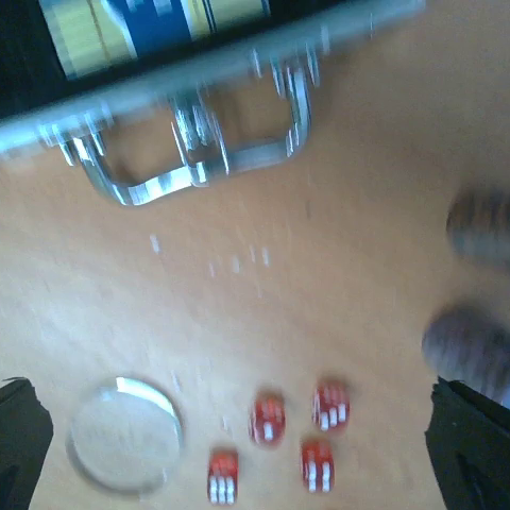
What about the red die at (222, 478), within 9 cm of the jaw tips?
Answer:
No
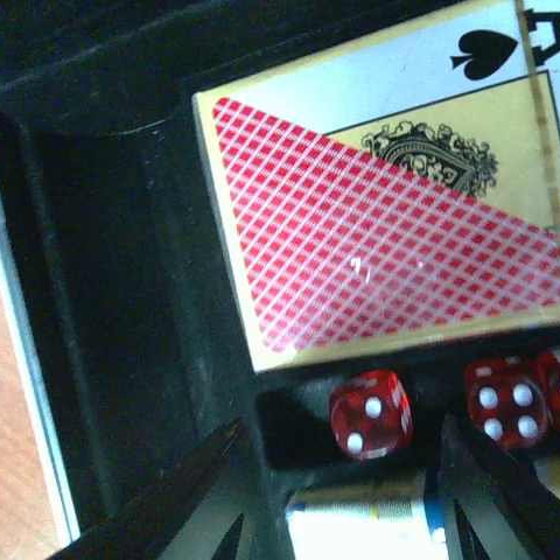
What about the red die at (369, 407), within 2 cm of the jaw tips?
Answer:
Yes
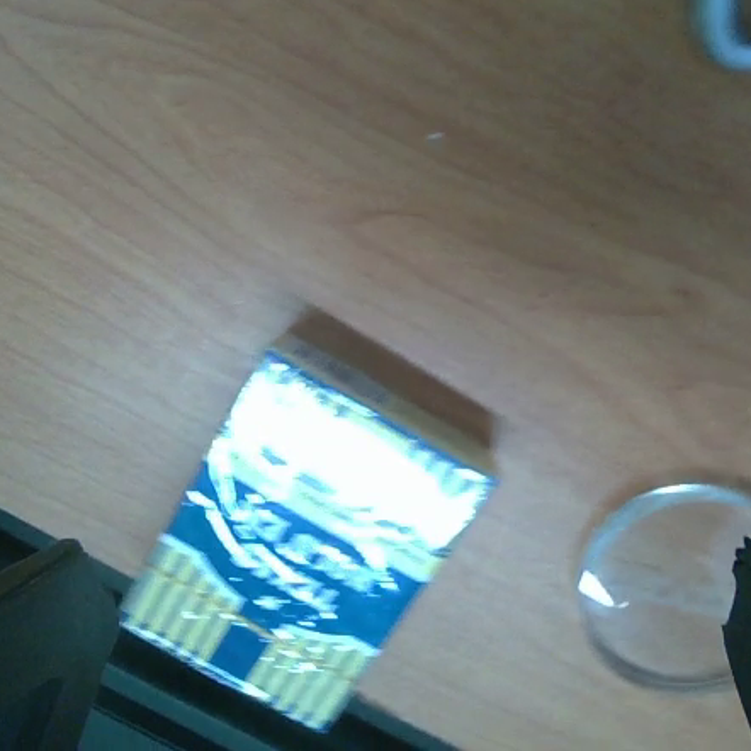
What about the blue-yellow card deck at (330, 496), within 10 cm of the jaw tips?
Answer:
Yes
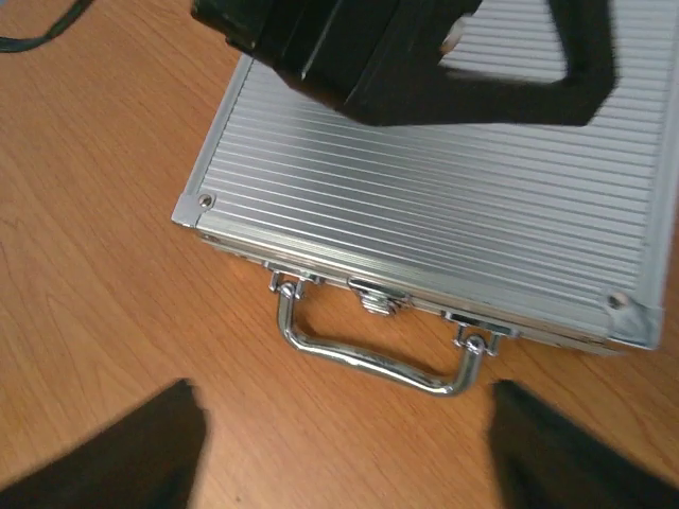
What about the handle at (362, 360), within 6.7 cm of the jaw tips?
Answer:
No
